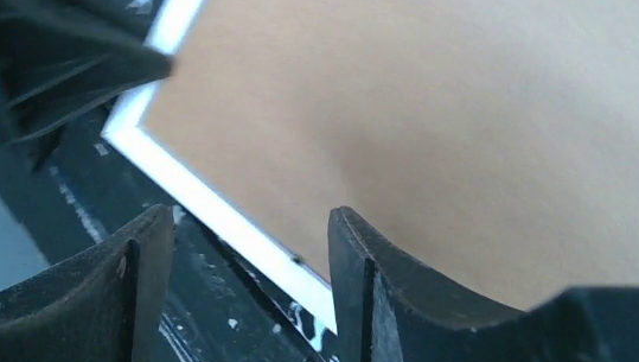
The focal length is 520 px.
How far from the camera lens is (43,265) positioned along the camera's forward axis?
1.224 feet

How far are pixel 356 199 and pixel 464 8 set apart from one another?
99 millimetres

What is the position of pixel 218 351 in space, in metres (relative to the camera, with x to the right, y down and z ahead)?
(-0.062, 0.103, 0.312)

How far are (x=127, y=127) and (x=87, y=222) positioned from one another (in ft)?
0.36

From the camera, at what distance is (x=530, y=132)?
8.16 inches

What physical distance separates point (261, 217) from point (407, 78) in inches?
4.06

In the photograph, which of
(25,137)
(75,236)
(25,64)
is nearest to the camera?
(25,64)

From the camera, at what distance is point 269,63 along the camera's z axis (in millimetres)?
257

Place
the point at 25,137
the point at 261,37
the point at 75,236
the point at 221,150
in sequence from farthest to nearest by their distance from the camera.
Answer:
the point at 75,236 → the point at 221,150 → the point at 261,37 → the point at 25,137

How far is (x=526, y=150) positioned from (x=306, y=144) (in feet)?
0.33

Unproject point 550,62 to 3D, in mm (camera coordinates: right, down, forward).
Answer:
(87, -45, 200)

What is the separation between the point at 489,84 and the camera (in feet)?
0.72

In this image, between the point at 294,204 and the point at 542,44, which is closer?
the point at 542,44

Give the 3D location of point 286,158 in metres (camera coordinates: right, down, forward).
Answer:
(-0.018, -0.012, 0.264)

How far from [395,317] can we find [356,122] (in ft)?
0.59

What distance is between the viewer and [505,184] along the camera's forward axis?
22.1cm

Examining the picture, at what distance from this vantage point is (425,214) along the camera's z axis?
23.9cm

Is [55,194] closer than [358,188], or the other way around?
[358,188]

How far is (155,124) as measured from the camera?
27.4 centimetres

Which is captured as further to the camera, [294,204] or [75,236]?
[75,236]

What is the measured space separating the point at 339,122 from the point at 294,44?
0.148 feet

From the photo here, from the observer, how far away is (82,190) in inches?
13.93

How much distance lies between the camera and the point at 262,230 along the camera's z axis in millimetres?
272
